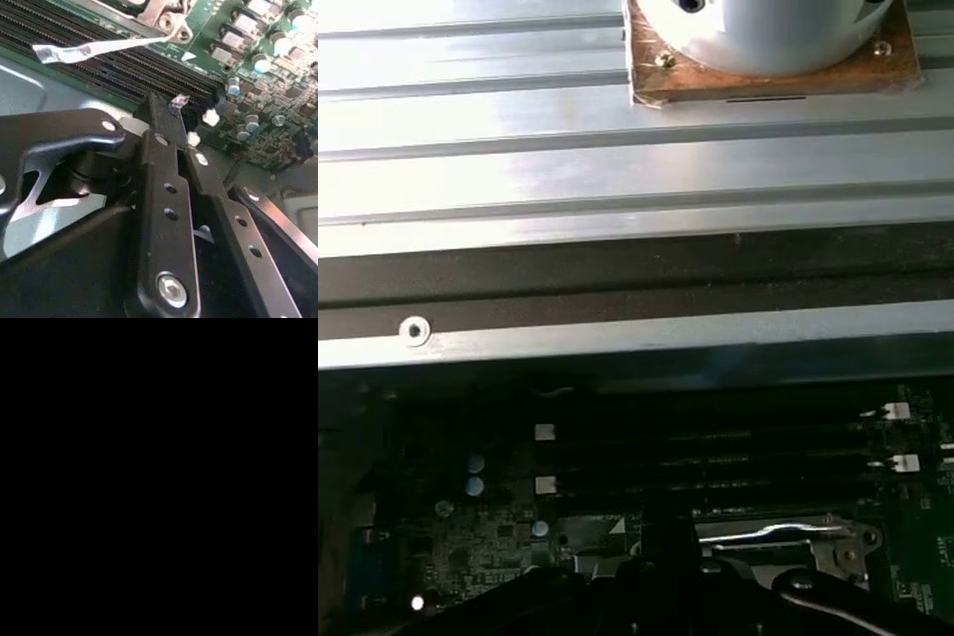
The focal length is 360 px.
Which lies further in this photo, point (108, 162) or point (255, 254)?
point (108, 162)

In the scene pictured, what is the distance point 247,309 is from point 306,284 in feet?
0.111

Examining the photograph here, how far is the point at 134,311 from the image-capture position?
6.3 centimetres

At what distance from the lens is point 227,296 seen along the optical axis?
0.260 ft

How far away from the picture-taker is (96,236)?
0.253 ft

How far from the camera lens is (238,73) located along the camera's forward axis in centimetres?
20.7

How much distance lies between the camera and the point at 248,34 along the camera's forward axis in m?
0.188

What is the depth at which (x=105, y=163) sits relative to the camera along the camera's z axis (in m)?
0.108

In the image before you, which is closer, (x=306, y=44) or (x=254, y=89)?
(x=306, y=44)

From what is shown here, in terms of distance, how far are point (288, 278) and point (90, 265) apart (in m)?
0.058

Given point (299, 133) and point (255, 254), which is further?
point (299, 133)

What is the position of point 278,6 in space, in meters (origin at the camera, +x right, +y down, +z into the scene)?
(0.058, -0.076, 0.177)

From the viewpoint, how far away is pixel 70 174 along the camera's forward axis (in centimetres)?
10.6

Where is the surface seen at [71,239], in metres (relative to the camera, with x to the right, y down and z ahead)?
(-0.018, 0.017, 0.073)

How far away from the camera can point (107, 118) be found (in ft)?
0.380

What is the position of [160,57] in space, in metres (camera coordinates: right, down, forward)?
(0.001, -0.058, 0.201)

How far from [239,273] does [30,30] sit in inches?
6.73

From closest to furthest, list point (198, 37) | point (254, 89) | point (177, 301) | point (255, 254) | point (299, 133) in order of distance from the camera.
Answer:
point (177, 301) → point (255, 254) → point (198, 37) → point (254, 89) → point (299, 133)

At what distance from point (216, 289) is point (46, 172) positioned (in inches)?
2.06

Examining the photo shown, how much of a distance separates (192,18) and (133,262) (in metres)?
0.149

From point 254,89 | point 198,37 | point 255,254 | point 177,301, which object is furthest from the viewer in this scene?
point 254,89

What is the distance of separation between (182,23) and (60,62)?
0.075 m

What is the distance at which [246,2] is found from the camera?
0.172 meters
